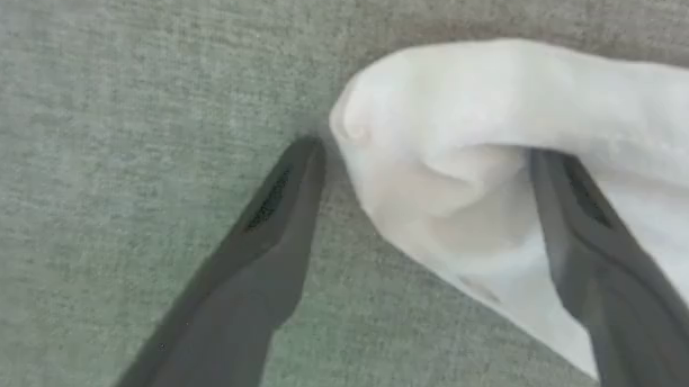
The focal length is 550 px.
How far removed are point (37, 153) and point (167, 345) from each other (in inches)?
2.00

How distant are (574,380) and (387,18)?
7.4cm

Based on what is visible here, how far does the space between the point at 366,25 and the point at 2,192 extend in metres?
0.072

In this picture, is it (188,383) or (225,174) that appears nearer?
(188,383)

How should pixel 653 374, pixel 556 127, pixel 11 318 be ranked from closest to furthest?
1. pixel 653 374
2. pixel 556 127
3. pixel 11 318

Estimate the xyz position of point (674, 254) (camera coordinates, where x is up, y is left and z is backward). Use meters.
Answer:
(-0.011, -0.059, -0.093)

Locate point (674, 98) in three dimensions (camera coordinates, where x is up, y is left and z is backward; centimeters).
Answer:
(1.5, -5.1, -7.9)

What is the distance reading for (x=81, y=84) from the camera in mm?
93

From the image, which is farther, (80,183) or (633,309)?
(80,183)

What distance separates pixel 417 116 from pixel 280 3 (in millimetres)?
27

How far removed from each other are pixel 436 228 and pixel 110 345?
67 millimetres

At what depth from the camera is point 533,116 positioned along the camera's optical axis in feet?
0.268

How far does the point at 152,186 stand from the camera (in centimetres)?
9.9

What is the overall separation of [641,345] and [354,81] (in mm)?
54

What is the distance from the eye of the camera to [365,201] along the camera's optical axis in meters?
0.093

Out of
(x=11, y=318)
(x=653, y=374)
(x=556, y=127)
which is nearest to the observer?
(x=653, y=374)

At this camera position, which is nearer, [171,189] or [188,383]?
[188,383]

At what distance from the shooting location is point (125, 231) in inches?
4.06

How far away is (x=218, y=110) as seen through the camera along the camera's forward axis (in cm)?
9.1

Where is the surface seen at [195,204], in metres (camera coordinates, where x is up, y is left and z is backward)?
(-0.001, 0.025, -0.099)

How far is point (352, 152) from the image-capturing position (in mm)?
88

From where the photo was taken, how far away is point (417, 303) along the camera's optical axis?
0.327 ft

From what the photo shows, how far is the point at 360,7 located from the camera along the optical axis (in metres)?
0.081
